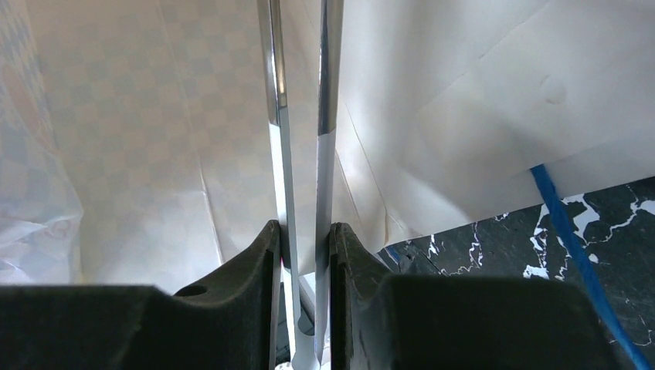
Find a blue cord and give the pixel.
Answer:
(552, 209)

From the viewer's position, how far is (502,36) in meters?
0.125

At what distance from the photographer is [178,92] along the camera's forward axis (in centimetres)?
18.9

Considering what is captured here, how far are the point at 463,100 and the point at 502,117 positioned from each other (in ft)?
0.065

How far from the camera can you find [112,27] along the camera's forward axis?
0.595 ft

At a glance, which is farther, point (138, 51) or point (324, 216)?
point (138, 51)

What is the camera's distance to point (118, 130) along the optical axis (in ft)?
0.587

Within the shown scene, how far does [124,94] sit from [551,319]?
210 millimetres

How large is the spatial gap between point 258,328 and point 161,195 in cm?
12.8

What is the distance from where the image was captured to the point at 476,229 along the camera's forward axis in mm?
213

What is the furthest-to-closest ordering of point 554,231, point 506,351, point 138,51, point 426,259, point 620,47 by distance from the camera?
point 426,259, point 138,51, point 554,231, point 620,47, point 506,351

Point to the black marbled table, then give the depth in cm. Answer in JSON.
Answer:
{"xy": [502, 250], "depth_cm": 20.0}

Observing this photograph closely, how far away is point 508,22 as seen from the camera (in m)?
0.121

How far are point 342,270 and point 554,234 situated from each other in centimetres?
12.0

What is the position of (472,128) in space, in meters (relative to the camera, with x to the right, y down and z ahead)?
(0.069, -0.029, 0.161)

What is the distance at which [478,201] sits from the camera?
0.189 m

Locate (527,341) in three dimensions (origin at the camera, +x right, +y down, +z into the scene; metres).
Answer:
(0.019, 0.014, 0.031)

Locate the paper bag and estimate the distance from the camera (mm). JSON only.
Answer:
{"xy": [432, 116], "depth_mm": 176}

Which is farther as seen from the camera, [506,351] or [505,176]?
[505,176]

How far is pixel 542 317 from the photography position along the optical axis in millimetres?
32
